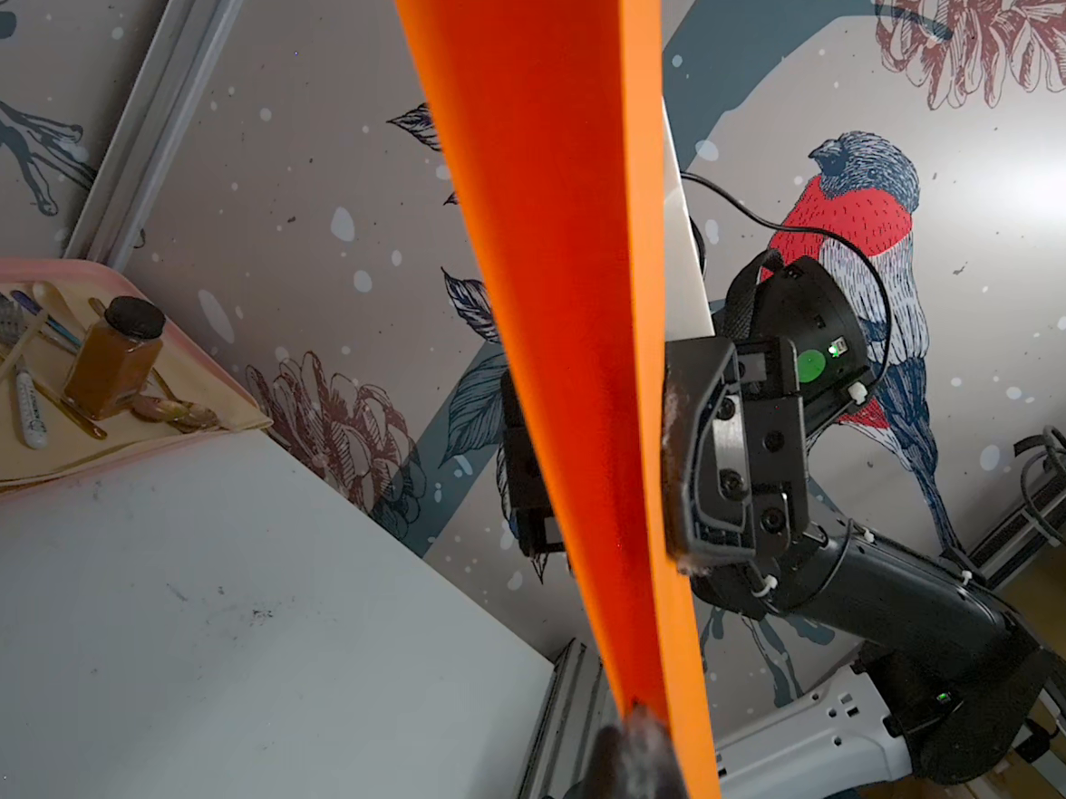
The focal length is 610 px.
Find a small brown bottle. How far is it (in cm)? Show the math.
Position in the image: (124, 341)
Edge pixels: (88, 417), (143, 300)
Size in pixels = sqrt((143 - 88)**2 + (417 - 300)**2) = 129 px
Real size ~ 11.7 cm
Depth = focal length * real size / size in pixels = 610 * 11.7 / 129 = 55.3 cm
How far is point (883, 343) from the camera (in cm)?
65.8
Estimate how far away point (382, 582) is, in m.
0.666
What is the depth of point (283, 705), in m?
0.499
